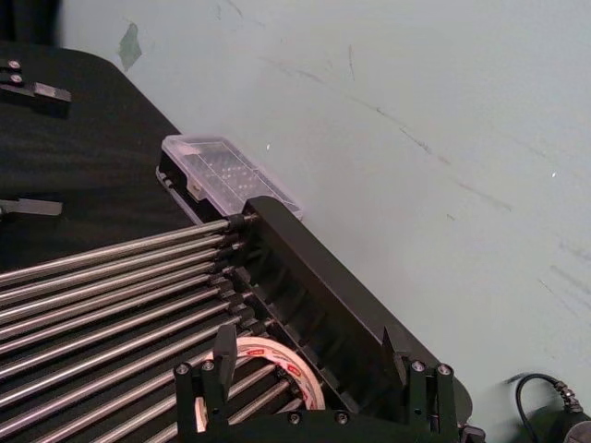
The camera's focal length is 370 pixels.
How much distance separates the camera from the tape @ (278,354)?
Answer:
Approx. 0.271m.
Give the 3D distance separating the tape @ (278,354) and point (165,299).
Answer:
Approx. 0.102m.
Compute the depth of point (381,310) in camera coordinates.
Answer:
Approx. 0.257m.
